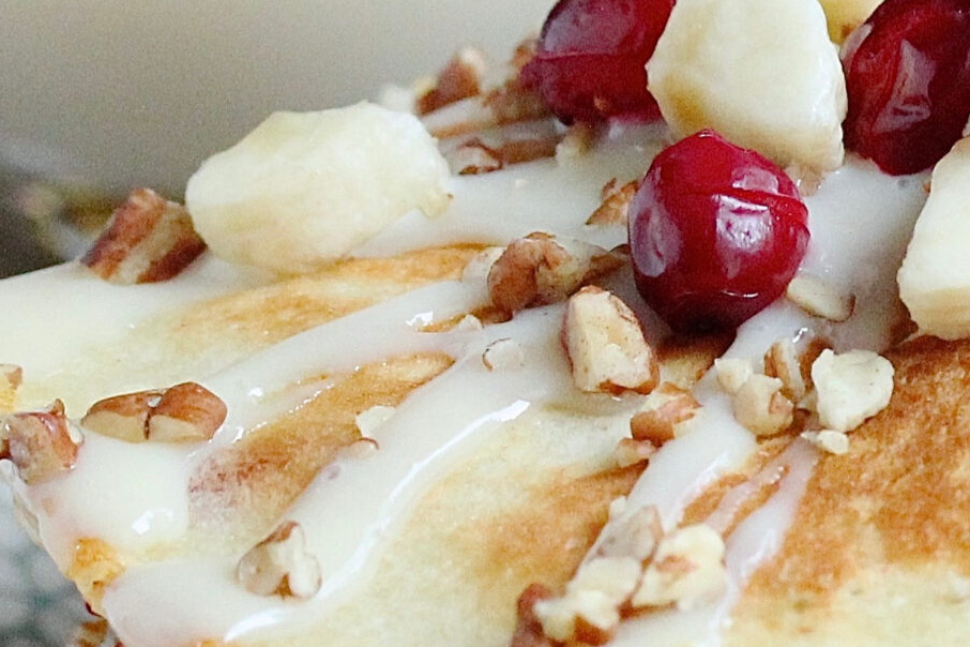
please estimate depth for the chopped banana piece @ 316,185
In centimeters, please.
39.1 cm

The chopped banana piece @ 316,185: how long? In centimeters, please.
1.8 cm

